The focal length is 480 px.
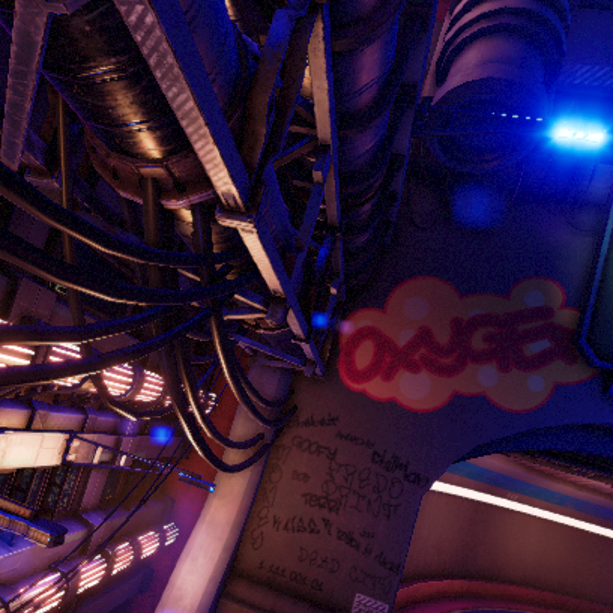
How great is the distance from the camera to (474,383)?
46.3 ft

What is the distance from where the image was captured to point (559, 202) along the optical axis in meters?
15.4

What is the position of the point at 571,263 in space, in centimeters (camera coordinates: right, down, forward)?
(738, -105, 1484)

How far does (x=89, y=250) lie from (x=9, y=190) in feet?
26.8

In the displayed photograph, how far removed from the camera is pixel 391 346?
1463 cm

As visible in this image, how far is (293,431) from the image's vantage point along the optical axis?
46.5 ft

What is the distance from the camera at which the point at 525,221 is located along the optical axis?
1532 cm

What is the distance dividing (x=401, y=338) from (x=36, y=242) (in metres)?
10.2

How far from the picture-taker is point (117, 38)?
2864mm

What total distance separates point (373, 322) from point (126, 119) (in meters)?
12.0

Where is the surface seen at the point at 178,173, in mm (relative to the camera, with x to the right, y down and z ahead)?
(-1078, -1066, 4038)

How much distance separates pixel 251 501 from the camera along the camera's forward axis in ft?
39.8

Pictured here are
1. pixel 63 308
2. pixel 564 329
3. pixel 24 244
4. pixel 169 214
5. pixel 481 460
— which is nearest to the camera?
pixel 24 244

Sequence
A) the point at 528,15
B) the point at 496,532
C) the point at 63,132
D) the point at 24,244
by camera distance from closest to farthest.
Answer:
the point at 24,244 < the point at 63,132 < the point at 528,15 < the point at 496,532

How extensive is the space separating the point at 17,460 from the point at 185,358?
14.4 feet

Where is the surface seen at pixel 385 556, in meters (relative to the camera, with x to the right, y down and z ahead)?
(2.18, 7.05, 12.97)

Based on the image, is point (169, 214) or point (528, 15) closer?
point (169, 214)

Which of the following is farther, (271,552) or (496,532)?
(496,532)

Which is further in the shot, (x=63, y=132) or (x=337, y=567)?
(x=337, y=567)

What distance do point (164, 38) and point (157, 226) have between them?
206 cm

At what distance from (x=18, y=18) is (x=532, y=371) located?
14.4 meters

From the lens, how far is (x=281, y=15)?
165 inches

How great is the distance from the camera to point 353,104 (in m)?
6.96
